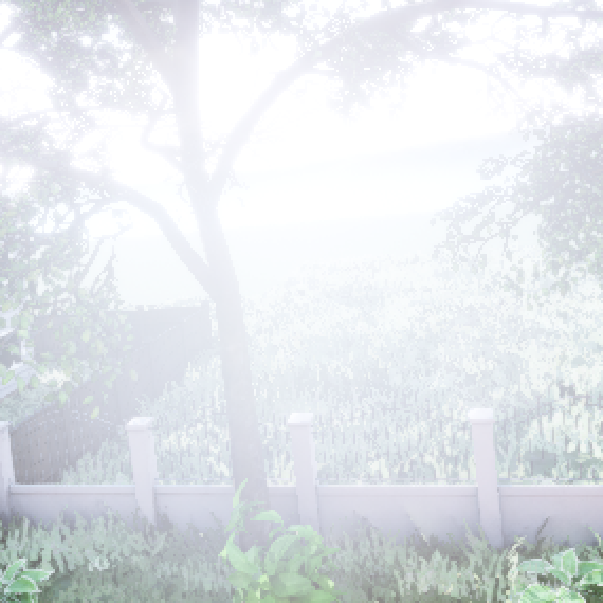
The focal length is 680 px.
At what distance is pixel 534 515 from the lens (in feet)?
41.1

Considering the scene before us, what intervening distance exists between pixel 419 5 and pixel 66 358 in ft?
19.9

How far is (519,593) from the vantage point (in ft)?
36.2

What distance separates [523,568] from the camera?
11.4 metres

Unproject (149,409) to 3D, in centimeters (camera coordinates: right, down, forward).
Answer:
(-461, 312, 2129)

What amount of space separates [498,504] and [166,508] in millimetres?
6394

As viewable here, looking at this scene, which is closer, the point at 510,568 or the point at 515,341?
the point at 510,568

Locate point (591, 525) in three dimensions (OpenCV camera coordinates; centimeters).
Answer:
(502, 377, 1234)

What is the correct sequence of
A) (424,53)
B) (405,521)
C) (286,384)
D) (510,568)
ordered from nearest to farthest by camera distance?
(424,53) < (510,568) < (405,521) < (286,384)

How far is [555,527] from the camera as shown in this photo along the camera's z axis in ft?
41.0

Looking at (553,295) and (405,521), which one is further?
(553,295)

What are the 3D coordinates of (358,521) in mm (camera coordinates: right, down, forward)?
(1065, 3950, 13217)

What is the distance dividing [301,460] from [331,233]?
57.3 meters

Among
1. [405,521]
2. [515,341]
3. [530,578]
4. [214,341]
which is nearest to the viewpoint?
[530,578]

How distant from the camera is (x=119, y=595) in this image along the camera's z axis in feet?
41.9

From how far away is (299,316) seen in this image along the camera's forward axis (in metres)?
31.8

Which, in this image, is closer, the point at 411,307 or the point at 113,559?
the point at 113,559

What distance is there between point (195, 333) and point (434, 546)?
14463mm

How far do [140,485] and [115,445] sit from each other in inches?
189

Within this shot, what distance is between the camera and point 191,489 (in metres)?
14.0

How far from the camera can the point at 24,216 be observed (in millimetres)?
8828

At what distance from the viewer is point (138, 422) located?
13830 mm

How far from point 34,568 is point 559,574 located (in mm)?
9648
